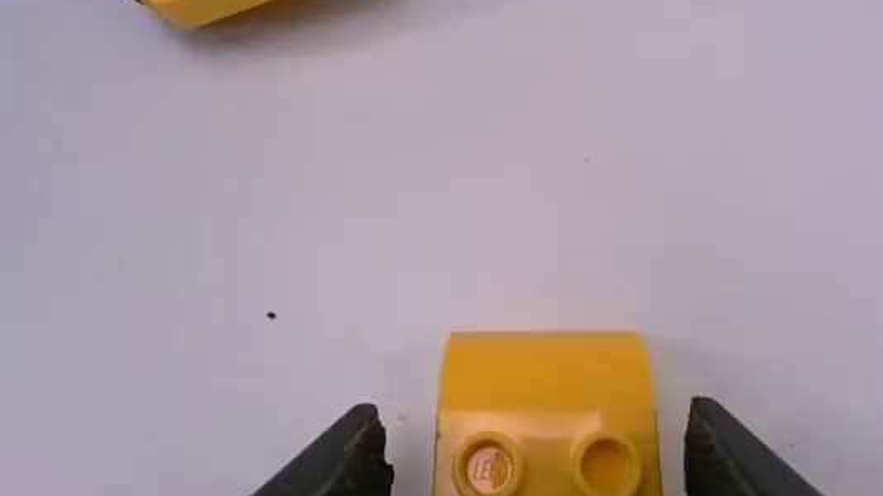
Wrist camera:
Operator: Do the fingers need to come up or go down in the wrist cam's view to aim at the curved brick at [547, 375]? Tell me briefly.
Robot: Shift up.
